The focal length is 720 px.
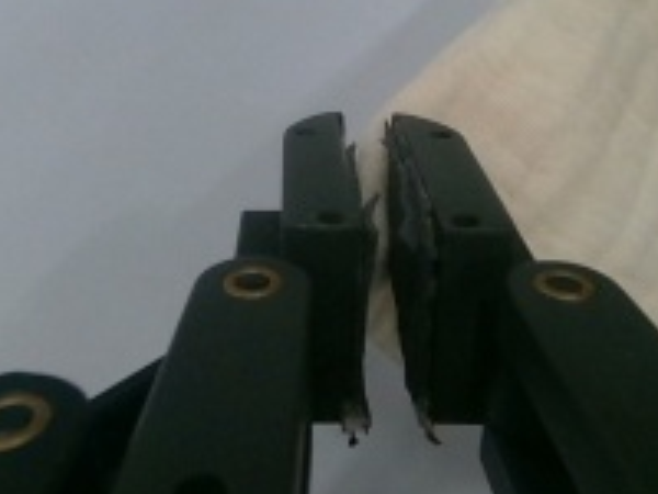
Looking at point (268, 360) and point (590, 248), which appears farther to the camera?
point (590, 248)

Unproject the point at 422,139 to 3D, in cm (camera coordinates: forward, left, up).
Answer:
(10.5, -1.4, 1.6)

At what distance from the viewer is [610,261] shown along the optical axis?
0.445ft

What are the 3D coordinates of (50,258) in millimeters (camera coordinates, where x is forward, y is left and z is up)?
(145, 57, -2)

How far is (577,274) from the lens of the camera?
0.077 m

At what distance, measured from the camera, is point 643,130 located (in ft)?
0.485

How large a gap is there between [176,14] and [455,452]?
0.115 m

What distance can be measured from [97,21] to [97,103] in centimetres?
2.3

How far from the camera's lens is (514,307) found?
7.2 cm

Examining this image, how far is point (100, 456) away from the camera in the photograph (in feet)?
0.211

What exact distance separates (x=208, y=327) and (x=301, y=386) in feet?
0.040

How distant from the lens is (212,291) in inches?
2.98

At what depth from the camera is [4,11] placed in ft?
0.544

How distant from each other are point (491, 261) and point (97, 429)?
45mm

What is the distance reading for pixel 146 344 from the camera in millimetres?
140

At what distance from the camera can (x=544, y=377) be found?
0.065 m

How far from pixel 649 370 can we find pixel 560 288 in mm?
15

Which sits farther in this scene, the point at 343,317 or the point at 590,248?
the point at 590,248

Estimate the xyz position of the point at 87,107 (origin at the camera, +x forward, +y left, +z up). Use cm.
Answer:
(15.7, 5.4, 3.1)

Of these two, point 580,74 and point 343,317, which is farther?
point 580,74

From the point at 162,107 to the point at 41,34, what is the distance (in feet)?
0.119

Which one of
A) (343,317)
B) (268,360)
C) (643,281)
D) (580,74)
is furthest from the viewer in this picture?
(580,74)

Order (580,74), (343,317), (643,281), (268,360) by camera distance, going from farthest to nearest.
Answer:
(580,74), (643,281), (343,317), (268,360)
